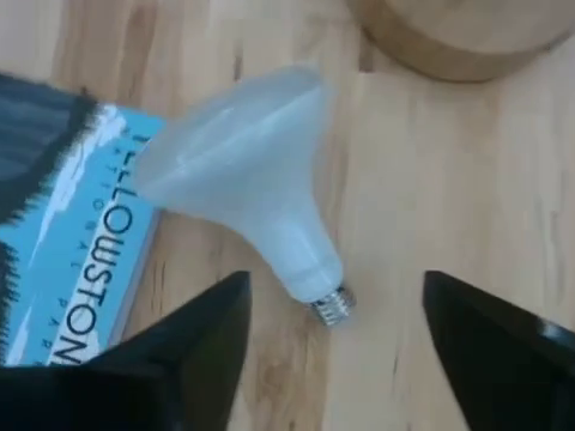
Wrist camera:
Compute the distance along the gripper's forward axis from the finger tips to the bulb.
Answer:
1.3 inches
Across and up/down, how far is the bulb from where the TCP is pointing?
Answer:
1.5 inches to the left, then 1.0 inches up
